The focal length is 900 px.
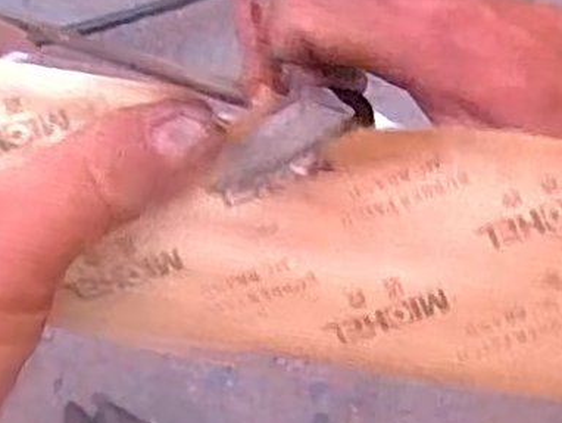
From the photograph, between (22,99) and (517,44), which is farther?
(517,44)

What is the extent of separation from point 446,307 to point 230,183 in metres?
0.063

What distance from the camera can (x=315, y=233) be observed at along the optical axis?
229mm

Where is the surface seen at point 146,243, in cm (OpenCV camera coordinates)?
(-3.4, 0.8, 23.4)

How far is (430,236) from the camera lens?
226 millimetres

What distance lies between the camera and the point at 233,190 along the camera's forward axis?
0.748 feet

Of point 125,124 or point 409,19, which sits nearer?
point 125,124

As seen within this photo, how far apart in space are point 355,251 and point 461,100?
0.069m

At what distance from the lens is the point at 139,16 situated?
0.709m

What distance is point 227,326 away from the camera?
0.780ft

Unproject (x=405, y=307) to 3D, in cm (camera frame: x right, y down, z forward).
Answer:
(3.2, 2.4, 23.0)

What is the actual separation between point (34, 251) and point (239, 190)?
52mm

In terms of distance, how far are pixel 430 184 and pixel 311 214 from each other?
31 millimetres

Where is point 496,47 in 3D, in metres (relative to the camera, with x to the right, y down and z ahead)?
(0.067, -0.051, 0.273)

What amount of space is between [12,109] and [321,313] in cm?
9.5

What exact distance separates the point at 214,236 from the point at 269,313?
0.080 ft

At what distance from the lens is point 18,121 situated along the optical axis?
23.6 centimetres

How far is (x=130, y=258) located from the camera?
9.29 inches

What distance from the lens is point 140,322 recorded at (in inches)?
9.54

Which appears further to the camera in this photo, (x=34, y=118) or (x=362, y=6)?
(x=362, y=6)

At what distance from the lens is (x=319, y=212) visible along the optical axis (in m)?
0.228
